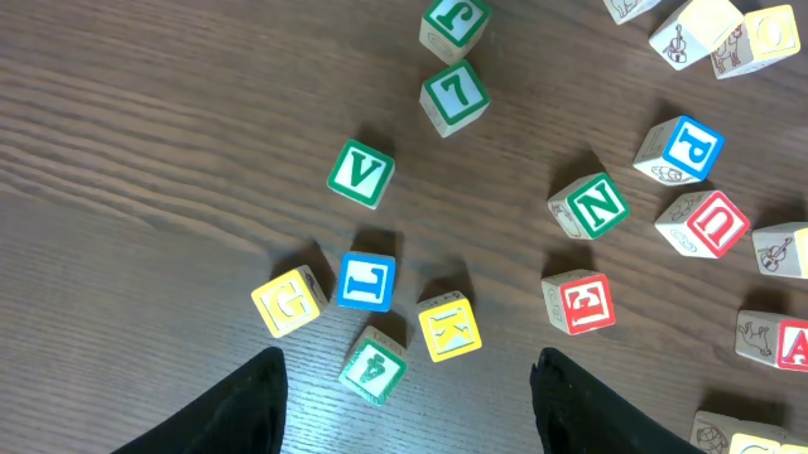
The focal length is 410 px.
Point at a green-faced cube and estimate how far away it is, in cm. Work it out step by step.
Position in the image: (590, 208)
Edge pixels: (562, 226), (616, 189)
Span in pixels = √((616 - 562)² + (226 - 189)²) = 65 px
Real span ≈ 3.8 cm
Distance = focal length × real span / span in pixels = 410 × 3.8 / 65 = 24.0 cm
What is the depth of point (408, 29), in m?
0.265
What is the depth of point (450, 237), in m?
0.265
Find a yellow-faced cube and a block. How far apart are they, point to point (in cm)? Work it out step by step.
Yellow-faced cube: at (291, 300), depth ≈ 23.1 cm
Block: at (456, 101), depth ≈ 23.6 cm
Difference in the image plane ≈ 14.7 cm
Depth difference = 23.6 - 23.1 = 0.5 cm
Distance = √(difference in the image plane² + depth difference²) = √(14.7² + 0.5²) = 14.7 cm
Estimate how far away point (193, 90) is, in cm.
26.1
